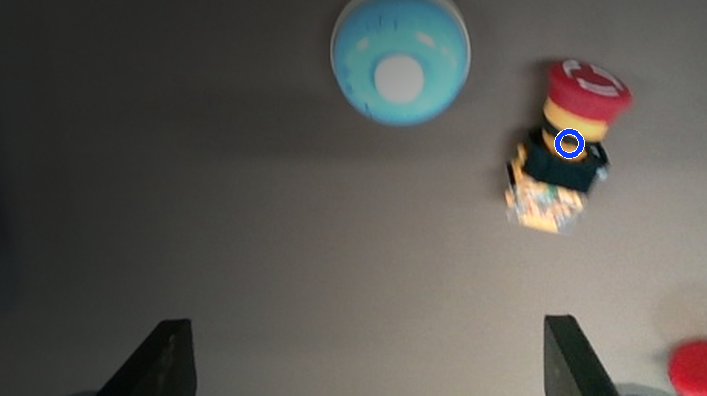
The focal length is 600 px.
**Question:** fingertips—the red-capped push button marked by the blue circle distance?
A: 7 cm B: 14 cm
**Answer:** B

